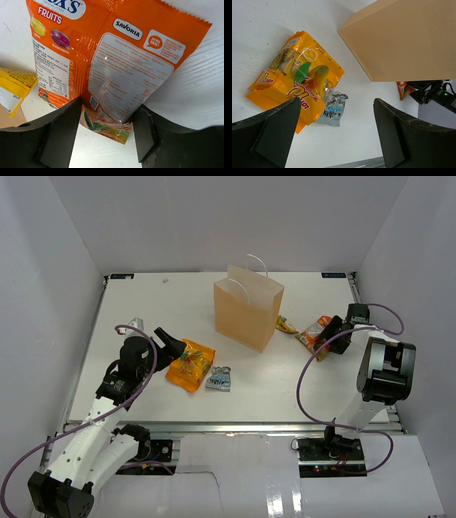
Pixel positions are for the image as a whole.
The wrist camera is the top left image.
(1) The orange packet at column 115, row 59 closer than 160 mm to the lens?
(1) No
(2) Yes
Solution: (2) Yes
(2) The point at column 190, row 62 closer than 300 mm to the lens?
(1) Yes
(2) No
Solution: (1) Yes
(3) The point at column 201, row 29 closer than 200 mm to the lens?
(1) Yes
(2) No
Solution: (1) Yes
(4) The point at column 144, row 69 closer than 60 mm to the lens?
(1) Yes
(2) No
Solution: (2) No
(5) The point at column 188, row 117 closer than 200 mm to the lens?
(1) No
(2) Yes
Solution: (2) Yes
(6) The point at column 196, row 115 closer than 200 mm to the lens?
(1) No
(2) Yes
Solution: (2) Yes
